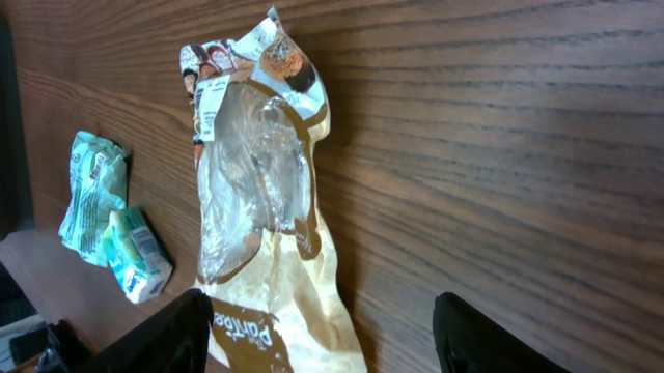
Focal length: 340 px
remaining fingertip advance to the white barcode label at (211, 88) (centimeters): 13
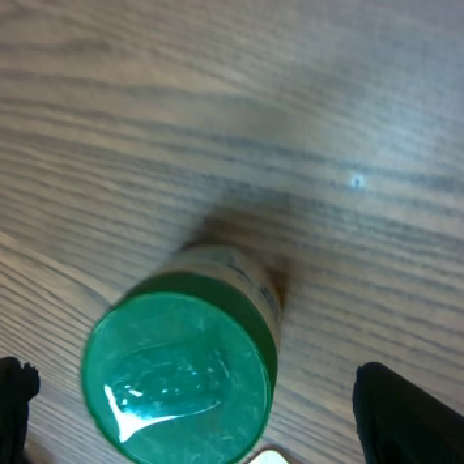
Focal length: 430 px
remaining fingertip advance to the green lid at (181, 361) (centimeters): 3
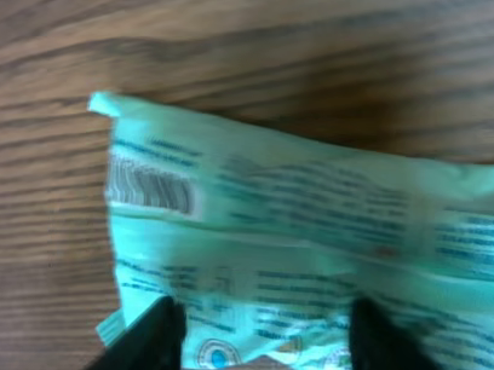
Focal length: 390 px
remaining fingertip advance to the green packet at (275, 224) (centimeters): 2
